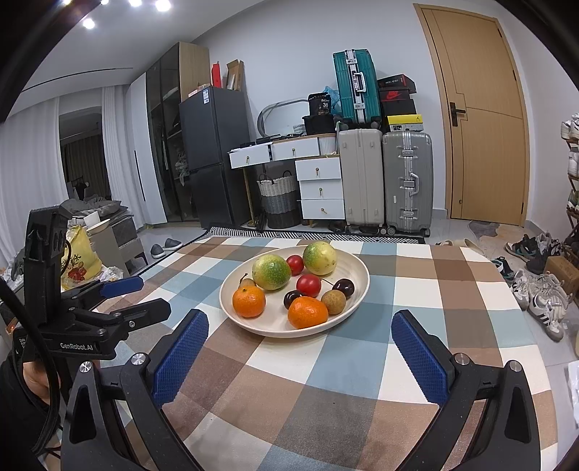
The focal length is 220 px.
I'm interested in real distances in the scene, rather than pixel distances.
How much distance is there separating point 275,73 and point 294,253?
267.2 centimetres

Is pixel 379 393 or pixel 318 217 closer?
pixel 379 393

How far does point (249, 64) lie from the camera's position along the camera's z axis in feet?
6.763

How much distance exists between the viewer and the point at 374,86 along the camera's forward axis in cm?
138.7

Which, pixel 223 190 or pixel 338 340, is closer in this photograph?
pixel 338 340

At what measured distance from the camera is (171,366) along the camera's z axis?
67 mm

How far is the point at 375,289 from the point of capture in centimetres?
32.0

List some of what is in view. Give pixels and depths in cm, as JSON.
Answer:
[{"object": "cream plate", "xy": [358, 268], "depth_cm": 34.0}]

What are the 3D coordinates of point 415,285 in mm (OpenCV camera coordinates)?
(178, 54, 309)

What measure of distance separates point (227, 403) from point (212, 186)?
259.6 cm

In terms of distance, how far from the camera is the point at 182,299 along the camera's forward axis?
35.8 centimetres

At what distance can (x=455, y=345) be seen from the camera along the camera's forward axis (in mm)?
193

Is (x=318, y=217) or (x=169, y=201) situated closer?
(x=318, y=217)

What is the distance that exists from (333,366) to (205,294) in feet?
0.855

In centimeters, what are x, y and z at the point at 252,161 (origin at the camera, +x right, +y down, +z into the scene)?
(-45.1, -84.3, 196.0)

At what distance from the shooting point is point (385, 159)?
5.250 ft

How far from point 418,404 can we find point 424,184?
1835 millimetres

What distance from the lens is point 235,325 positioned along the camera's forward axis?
287mm
